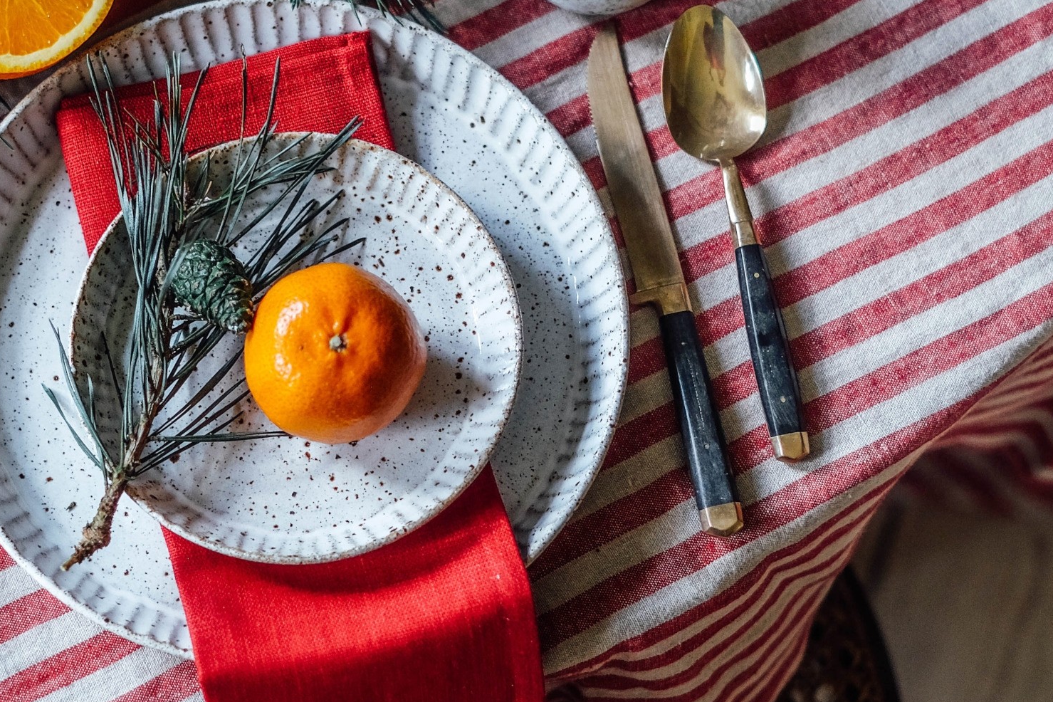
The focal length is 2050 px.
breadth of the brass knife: 2 cm
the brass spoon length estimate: 19 cm
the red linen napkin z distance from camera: 78 cm
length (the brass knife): 21 cm
